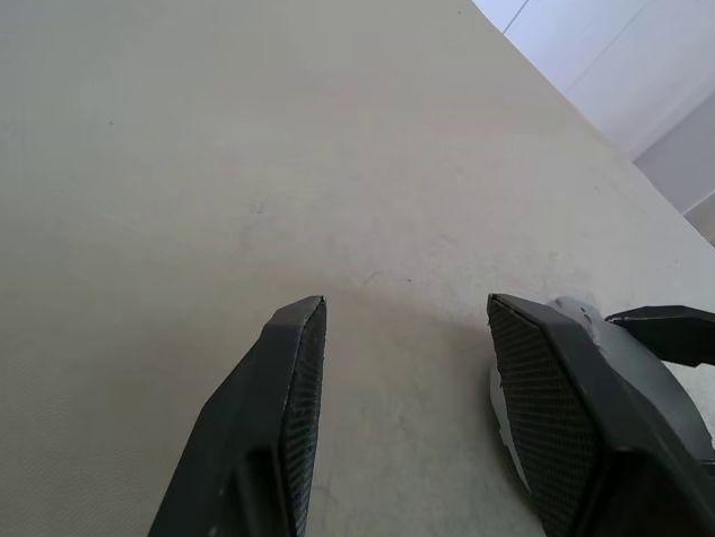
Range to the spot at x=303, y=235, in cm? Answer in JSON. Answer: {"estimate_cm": 18.2}
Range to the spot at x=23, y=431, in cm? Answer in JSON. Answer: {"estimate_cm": 9.6}
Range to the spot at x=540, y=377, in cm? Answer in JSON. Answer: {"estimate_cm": 7.4}
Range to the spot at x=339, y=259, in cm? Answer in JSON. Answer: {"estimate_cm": 18.4}
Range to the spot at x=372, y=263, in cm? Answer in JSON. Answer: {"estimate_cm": 19.2}
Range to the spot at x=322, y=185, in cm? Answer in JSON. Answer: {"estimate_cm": 21.0}
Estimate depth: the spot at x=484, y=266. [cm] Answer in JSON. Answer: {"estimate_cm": 23.4}
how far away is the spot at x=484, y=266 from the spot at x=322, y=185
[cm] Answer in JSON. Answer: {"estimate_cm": 9.4}
